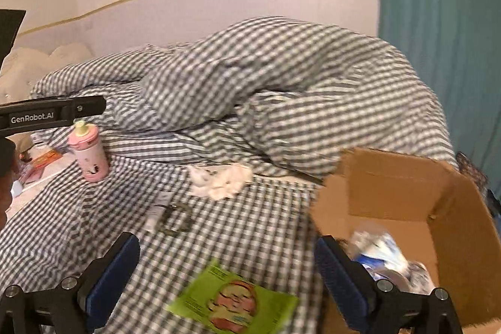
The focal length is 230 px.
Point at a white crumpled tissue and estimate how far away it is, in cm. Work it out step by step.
Position in the image: (222, 180)
Edge pixels: (191, 184), (252, 180)
Span in pixels = √((252 − 191)² + (184 − 180)²) = 61 px
Actual span ≈ 12.4 cm
Depth = focal length × actual span ÷ span in pixels = 230 × 12.4 ÷ 61 = 46.8 cm
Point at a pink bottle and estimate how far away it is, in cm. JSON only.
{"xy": [89, 154], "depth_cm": 50.7}
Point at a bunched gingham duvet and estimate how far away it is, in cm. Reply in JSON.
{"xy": [266, 84], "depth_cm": 43.7}
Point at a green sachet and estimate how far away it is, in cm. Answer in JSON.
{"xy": [234, 307], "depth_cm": 25.9}
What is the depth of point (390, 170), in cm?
31.6
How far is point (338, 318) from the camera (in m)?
0.183
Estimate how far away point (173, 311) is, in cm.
27.2
